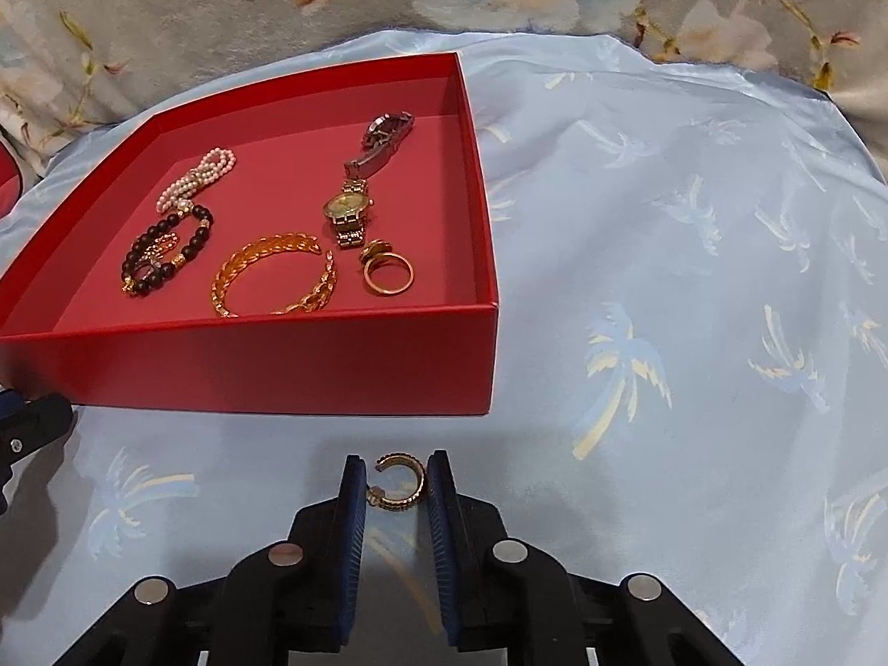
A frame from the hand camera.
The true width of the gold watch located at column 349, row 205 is 0.8 inches.
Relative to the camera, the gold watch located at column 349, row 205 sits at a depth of 7.7 inches.
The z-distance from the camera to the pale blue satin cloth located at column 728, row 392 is 4.9 inches.
